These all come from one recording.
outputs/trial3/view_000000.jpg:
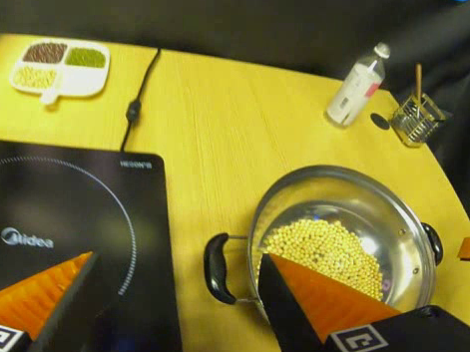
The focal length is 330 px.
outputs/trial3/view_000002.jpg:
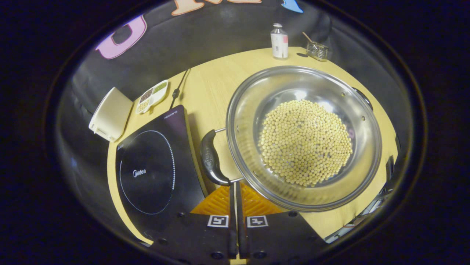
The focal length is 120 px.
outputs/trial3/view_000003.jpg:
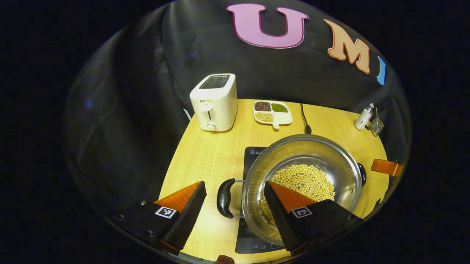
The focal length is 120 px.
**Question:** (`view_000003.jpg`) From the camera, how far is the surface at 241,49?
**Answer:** Approx. 34.4 cm.

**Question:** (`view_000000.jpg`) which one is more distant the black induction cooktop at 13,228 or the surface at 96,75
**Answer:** The surface at 96,75.

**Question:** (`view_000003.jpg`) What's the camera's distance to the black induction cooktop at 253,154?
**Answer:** Approx. 28.7 cm.

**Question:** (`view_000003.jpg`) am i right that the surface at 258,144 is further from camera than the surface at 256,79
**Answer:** Nope.

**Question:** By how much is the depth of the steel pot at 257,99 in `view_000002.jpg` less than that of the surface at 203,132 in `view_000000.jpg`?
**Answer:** 25.6 cm.

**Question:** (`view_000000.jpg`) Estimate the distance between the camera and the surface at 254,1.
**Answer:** Approx. 47.6 cm.

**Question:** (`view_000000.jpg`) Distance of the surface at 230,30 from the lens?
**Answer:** Approx. 52.7 cm.

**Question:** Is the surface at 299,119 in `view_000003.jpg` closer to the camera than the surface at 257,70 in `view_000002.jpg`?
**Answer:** Nope.

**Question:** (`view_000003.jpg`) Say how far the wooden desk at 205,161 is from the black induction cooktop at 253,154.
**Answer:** Approx. 13.6 cm.

